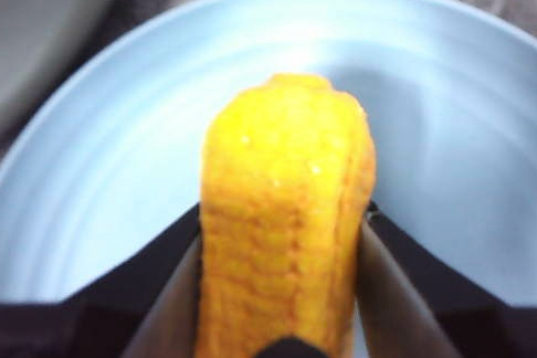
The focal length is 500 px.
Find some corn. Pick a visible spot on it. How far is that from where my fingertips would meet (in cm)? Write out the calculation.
Where the fingertips would meet: pixel (282, 210), depth ≈ 13.4 cm
Corn: pixel (287, 185), depth ≈ 9.7 cm
Forward = object depth − fingertip depth = 9.7 − 13.4 = -3.7 cm
Right of the fingertips ≈ 0.1 cm
Down from the fingertips ≈ -1.2 cm
Straight-line distance = √(forward² + right² + down²) = √((-3.7)² + 0.1² + (-1.2)²) = 3.9 cm
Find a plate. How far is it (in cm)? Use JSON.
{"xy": [503, 144], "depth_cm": 13.5}
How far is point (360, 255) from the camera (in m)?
0.111
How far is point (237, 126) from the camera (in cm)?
10.3
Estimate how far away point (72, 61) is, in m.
0.170
